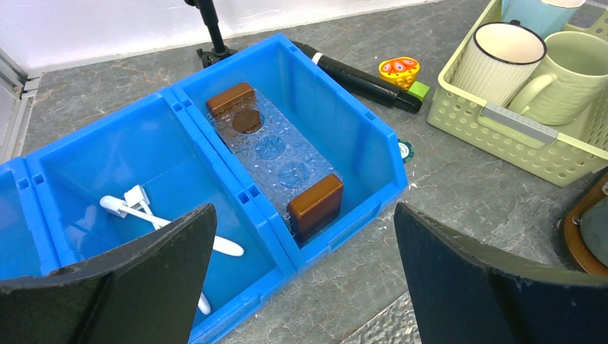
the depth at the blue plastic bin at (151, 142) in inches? 14.3 in
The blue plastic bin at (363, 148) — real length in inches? 9.7 in
